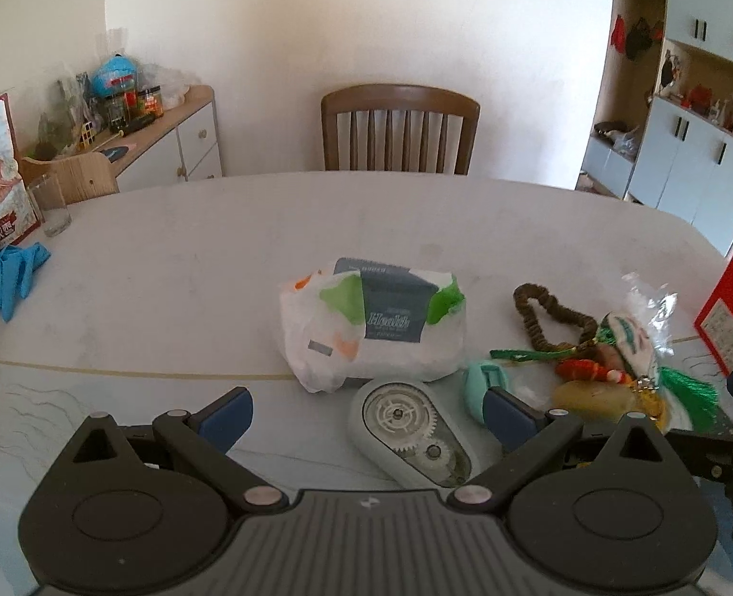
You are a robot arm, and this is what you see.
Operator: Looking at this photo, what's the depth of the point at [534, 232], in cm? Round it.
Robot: 36cm
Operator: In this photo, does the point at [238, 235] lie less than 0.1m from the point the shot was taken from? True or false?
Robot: false
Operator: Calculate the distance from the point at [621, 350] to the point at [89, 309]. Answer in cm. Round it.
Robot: 42cm
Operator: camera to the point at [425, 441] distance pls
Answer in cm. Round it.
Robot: 18cm
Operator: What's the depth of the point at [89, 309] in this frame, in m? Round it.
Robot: 0.25m
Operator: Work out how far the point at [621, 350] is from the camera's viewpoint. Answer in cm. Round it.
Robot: 18cm
